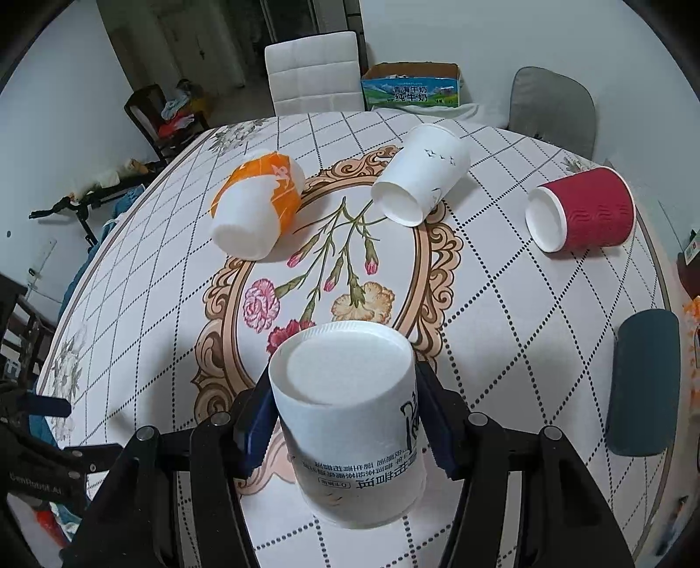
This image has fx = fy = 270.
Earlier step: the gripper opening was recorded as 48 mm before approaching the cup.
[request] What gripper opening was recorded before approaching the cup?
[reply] 48 mm
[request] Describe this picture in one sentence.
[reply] A black gripper is around a white paper cup above a patterned table, where other cups are lying on their sides.
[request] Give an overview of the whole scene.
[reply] A table with a floral, diamond-patterned cover fills most of the view, with several paper cups and a dark cylindrical object on it. A black gripper in the foreground has its jaws on either side of a white cup. Chairs, a printed box and pale walls are visible behind the table.
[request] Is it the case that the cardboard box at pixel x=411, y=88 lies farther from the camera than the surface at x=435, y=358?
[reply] yep
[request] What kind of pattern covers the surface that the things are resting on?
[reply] Dotted diamond lines with a floral centre
